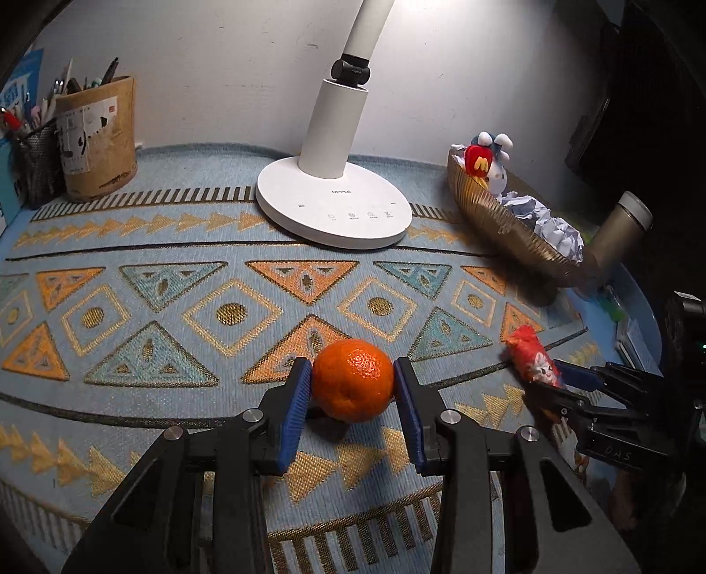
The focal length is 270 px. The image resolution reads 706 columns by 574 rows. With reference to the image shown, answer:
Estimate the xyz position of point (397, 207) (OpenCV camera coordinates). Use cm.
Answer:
(4.9, -8.9, 26.5)

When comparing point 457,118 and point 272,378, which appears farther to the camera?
point 457,118

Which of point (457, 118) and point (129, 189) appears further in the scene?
point (457, 118)

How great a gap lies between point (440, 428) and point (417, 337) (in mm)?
114

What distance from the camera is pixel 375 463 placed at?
0.120 metres

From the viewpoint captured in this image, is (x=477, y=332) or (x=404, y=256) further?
(x=404, y=256)

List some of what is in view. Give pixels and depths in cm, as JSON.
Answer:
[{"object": "patterned mat", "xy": [177, 283], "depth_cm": 15.3}]

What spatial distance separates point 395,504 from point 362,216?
0.217 m

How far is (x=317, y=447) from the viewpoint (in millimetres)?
118

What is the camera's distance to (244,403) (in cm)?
12.2

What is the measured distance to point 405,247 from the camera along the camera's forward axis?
251 millimetres

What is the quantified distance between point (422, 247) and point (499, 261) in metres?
0.120

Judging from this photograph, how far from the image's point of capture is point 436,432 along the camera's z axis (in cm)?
7.2

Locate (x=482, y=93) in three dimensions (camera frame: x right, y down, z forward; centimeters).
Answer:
(19.2, -29.3, 27.8)

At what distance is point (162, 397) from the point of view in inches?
4.22

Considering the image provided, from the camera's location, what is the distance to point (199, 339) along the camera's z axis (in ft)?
0.444

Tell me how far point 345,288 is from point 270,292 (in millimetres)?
53

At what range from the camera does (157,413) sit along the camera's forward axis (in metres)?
0.101
